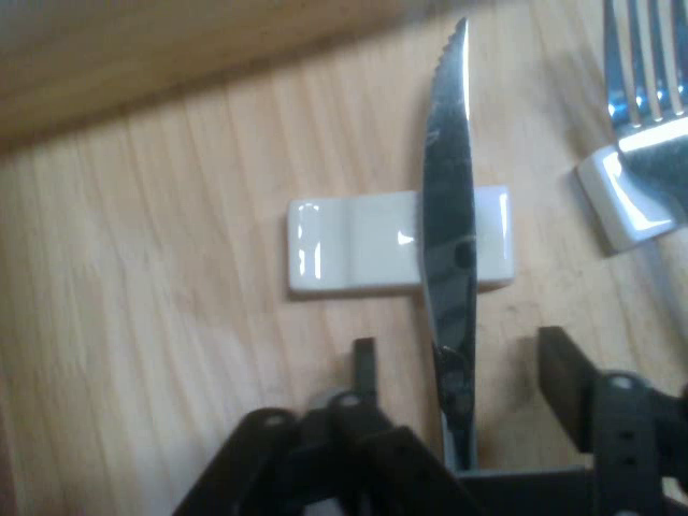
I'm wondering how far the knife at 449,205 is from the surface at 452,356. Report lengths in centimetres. 4.7
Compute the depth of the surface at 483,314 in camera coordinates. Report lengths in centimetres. 21.8
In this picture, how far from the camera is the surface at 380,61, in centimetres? 23.9
